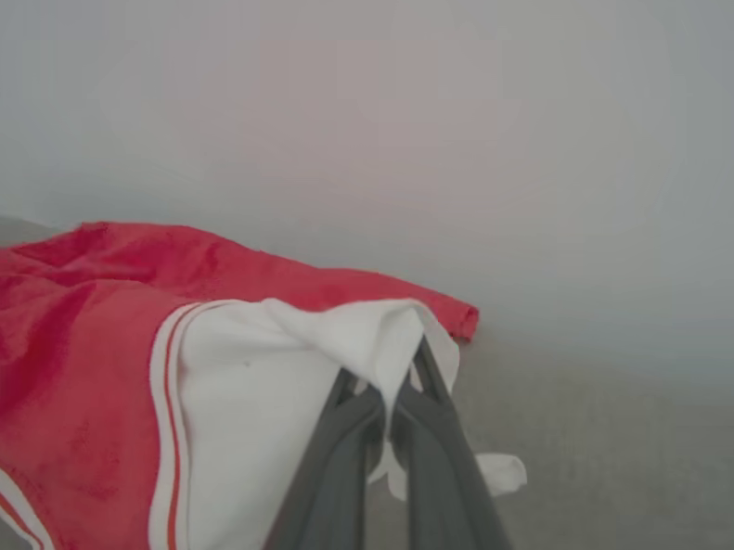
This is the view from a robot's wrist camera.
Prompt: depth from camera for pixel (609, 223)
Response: 32.6 cm

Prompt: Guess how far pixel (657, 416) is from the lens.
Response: 26.9 cm

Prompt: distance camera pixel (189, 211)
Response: 45.0 cm

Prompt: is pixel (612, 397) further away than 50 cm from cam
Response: nope

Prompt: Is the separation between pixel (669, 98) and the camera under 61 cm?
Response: yep

